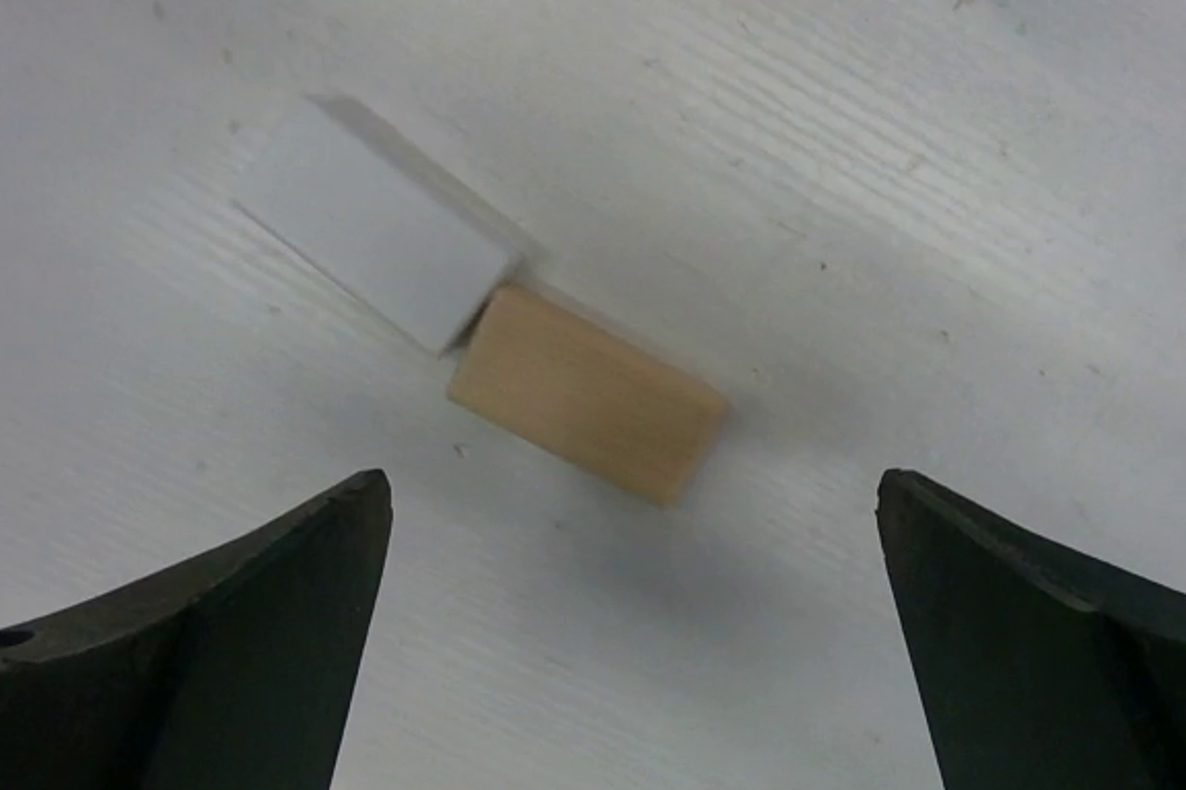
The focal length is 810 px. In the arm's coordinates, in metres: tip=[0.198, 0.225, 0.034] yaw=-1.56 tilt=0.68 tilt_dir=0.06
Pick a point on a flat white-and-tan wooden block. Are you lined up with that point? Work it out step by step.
Flat white-and-tan wooden block: pixel (486, 340)
Spot straight below the gripper: (646, 421)
Gap right in the image ≈ -0.035 m
Gap up in the image ≈ 0.019 m
Image right, in the arm's axes = (cos(yaw), sin(yaw)) = (cos(-1.56), sin(-1.56)) = (0.011, -1.000)
Image up, in the arm's axes = (-sin(yaw), cos(yaw)) = (1.000, 0.011)
Move = gap right × image right + gap up × image up = -0.035 × (0.011, -1.000) + 0.019 × (1.000, 0.011) = (0.019, 0.035) m
New position = tip + move = (0.198, 0.225) + (0.019, 0.035) = (0.217, 0.260) m
Distance to move = √(0.019² + 0.035²) = 0.040 m
Lined up (within 0.02 m)? 0.040 ≥ 0.02, so no
